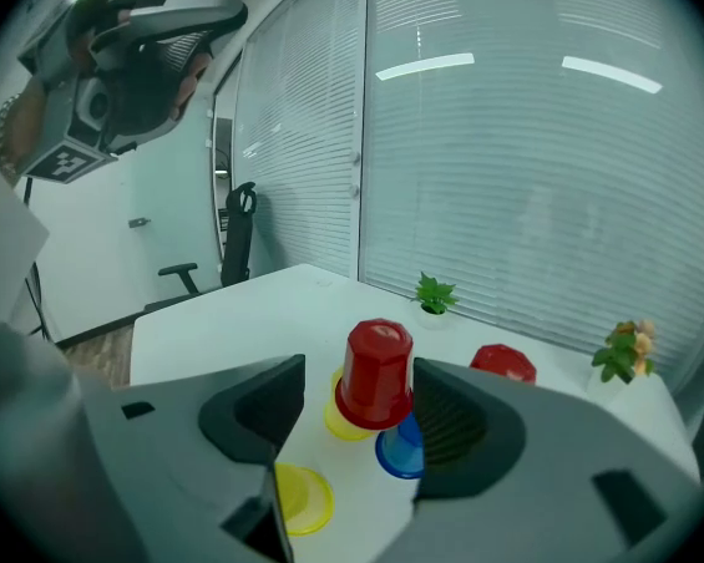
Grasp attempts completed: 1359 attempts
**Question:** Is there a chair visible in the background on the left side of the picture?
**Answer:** Yes, a black chair is visible in the background on the left.

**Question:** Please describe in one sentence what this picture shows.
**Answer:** The picture shows a gripper's jaws around a red cup above a white table with other colourful cups and small potted plants, in a room with glass partitions and blinds.

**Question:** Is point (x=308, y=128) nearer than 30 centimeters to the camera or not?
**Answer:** no

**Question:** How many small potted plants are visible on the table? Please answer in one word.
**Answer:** Two

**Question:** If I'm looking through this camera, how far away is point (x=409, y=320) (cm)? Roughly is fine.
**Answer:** around 40 centimeters

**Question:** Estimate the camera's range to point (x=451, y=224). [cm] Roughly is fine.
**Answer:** around 39 centimeters

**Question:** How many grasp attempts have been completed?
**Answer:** 1359 attempts

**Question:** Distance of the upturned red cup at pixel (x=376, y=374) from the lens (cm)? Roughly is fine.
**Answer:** around 12 centimeters

